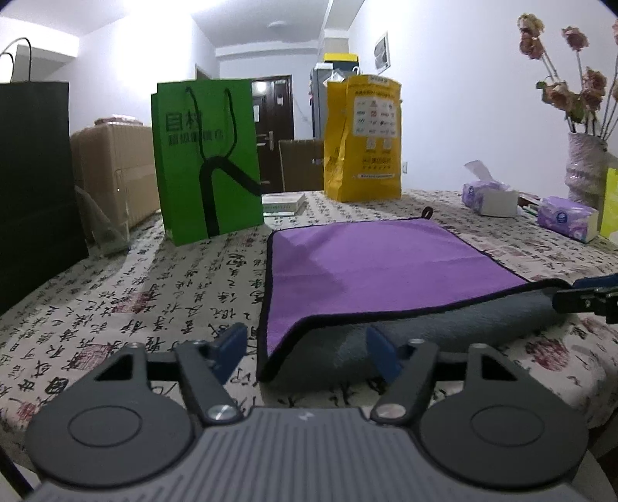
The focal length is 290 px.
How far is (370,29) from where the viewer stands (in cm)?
213.2

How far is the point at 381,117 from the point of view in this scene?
58.9cm

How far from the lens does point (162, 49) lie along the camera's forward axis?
2110 mm

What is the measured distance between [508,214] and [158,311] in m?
0.67

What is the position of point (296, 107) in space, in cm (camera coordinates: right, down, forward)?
(-17.2, -244.9, 423.8)

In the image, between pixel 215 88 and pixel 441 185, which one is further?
pixel 441 185

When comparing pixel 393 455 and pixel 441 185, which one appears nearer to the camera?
pixel 393 455

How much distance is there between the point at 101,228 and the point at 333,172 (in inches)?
21.15

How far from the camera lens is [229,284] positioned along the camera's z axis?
0.30 meters

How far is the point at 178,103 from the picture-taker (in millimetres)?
370

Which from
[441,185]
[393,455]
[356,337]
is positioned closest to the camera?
[393,455]

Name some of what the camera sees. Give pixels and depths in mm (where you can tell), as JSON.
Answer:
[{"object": "purple towel", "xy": [371, 263], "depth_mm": 332}, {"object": "yellow bag", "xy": [363, 139], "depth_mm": 607}, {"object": "green bag", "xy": [207, 158], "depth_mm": 427}, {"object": "black bag", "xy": [35, 185]}, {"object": "vase", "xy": [585, 170]}]

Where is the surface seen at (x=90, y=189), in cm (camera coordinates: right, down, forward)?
(-40.2, -12.7, 41.4)

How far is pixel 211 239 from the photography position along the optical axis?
45.3 cm

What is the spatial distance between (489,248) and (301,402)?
36.1 centimetres

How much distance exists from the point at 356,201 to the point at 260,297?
0.47 metres

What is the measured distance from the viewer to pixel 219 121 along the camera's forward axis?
0.42 m

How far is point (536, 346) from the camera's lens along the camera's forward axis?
0.17m
